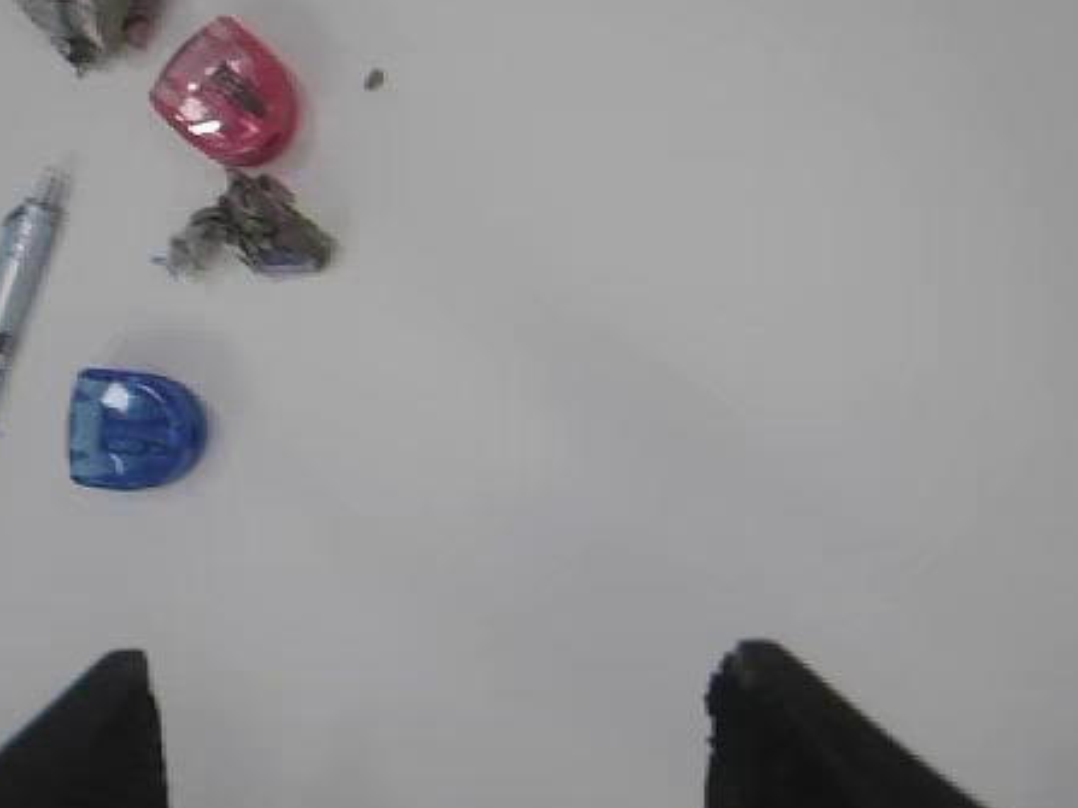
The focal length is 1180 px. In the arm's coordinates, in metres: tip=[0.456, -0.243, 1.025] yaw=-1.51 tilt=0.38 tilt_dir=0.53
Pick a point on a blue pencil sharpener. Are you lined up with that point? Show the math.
Blue pencil sharpener: at (133, 423)
Where the gripper would land: (556, 448)
Offset right in the picture ≈ -0.127 m
Offset up in the picture ≈ 0.007 m
Picture right, in the arm's axes = (cos(yaw), sin(yaw)) = (cos(-1.51), sin(-1.51)) = (0.061, -0.998)
Picture up, in the arm's axes = (-sin(yaw), cos(yaw)) = (0.998, 0.061)
Move = offset right × picture right + offset up × picture up = -0.127 × (0.061, -0.998) + 0.007 × (0.998, 0.061) = (-0.001, 0.127) m
Target = tip + move = (0.456, -0.243) + (-0.001, 0.127) = (0.455, -0.116) m
Length of the move = √((-0.001)² + 0.127²) = 0.127 m
Lined up (within 0.02 m)? 0.127 ≥ 0.02, so no
